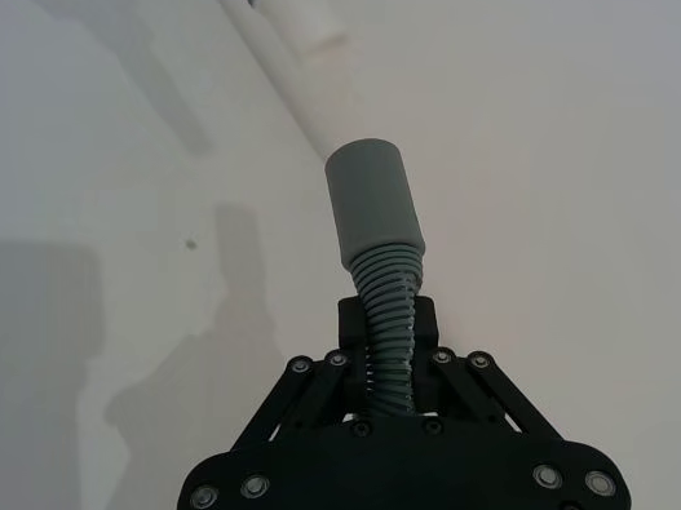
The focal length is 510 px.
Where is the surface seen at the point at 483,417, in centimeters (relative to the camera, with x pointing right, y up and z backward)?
(3.7, -4.2, -12.8)

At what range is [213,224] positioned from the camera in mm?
263

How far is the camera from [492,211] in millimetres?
344

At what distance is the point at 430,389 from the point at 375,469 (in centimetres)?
4.3

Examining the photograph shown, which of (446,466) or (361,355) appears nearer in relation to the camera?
(446,466)

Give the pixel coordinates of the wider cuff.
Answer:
(374, 200)

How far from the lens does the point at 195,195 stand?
0.263 metres

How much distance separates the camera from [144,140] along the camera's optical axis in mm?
259

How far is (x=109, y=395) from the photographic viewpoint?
0.194m

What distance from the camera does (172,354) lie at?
0.217 metres

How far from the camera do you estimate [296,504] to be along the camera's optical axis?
0.099 m

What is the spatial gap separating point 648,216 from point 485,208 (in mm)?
112

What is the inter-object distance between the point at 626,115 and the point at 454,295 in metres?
0.173

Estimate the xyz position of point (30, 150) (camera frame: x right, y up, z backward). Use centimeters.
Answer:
(-13.1, 4.4, -22.0)

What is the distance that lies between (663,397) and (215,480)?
0.341 m

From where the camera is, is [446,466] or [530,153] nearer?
[446,466]

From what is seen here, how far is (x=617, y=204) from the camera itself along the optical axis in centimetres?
33.9

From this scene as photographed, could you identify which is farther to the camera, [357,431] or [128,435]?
[128,435]
